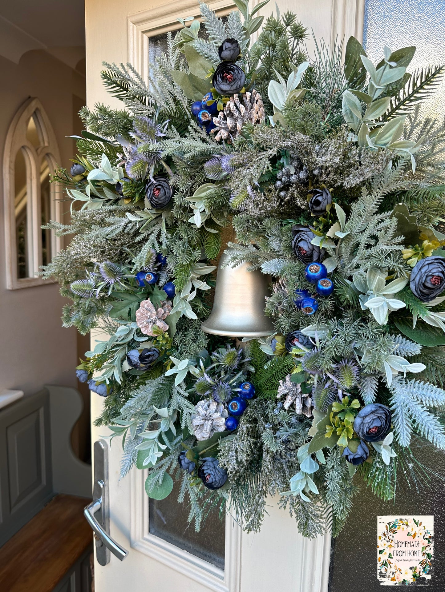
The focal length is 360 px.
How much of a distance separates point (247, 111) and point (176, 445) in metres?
0.54

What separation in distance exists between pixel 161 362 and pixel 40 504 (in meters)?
2.21

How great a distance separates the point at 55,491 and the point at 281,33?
8.89 feet

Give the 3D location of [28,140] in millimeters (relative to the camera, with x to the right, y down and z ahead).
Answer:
(-1252, -1005, 2326)

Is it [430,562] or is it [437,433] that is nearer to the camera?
[437,433]

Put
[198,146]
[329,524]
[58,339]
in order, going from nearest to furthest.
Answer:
[198,146] → [329,524] → [58,339]

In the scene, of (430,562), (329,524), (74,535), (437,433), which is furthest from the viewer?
(74,535)

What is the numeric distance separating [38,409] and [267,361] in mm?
2092

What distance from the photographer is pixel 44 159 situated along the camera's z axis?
2.56 metres

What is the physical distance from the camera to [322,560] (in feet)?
2.46

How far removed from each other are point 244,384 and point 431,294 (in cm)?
31

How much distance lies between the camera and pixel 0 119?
6.57ft

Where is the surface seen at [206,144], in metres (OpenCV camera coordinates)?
(-0.02, -0.21, 0.50)

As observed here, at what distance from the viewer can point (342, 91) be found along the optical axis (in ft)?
1.59

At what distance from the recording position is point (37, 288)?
2367 millimetres

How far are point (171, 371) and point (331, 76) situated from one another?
0.49 meters

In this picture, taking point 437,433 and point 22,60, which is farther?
point 22,60

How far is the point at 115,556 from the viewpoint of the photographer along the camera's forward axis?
1.01 meters

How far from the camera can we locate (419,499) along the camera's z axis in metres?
0.71

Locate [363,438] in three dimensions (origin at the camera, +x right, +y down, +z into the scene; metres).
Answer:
(0.16, 0.16, 0.41)

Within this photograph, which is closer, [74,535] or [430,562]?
[430,562]

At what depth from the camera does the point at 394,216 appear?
1.36 feet

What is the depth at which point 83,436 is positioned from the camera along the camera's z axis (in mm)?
2709
